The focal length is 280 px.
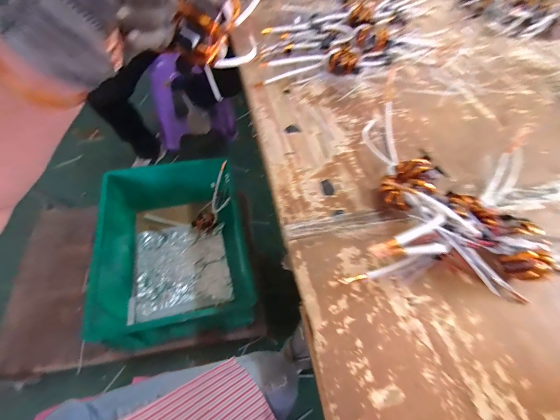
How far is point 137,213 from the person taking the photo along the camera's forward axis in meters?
1.071

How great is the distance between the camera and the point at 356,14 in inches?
28.28

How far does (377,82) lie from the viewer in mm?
695

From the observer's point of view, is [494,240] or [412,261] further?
[412,261]

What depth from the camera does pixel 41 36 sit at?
17.4 centimetres

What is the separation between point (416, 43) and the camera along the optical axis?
760 mm

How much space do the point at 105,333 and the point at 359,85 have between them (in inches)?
34.13

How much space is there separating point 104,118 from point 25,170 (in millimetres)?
1122

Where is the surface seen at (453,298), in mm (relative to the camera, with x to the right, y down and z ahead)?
(249, 126, 407)

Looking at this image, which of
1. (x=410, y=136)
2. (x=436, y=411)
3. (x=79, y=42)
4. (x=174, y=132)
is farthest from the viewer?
(x=174, y=132)

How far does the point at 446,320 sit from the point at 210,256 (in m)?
0.799

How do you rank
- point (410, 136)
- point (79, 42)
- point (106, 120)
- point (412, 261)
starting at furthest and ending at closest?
point (106, 120), point (410, 136), point (412, 261), point (79, 42)

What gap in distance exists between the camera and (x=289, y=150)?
53.9cm

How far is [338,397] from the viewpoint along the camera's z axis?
13.13 inches

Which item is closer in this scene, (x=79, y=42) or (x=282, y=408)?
(x=79, y=42)

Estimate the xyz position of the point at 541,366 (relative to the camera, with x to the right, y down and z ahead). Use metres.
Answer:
(0.338, 0.203, 0.367)

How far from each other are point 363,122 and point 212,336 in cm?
75.3

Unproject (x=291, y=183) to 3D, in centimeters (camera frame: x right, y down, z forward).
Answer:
(2.0, -4.7, 49.5)

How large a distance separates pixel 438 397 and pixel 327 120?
50.0 cm

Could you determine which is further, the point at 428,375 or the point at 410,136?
the point at 410,136

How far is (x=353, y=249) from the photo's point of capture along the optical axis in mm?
441

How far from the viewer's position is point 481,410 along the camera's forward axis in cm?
33.5

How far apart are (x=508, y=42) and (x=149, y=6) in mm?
1106
